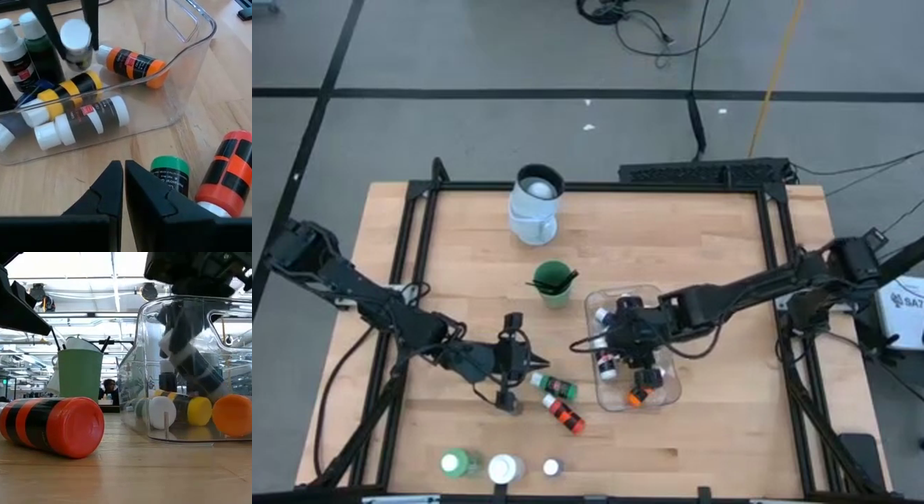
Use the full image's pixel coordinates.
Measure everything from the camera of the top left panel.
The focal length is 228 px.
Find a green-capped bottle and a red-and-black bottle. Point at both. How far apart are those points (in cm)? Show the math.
Green-capped bottle: pixel (171, 173), depth ≈ 18.9 cm
Red-and-black bottle: pixel (230, 170), depth ≈ 18.2 cm
Gap in the image plane ≈ 4.6 cm
Depth gap = 18.9 - 18.2 = 0.7 cm
Total distance = √(gap in the image plane² + depth gap²) = √(4.6² + 0.7²) = 4.7 cm
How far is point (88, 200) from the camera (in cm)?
6.7
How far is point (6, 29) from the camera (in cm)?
24.9
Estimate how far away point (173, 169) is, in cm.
19.1
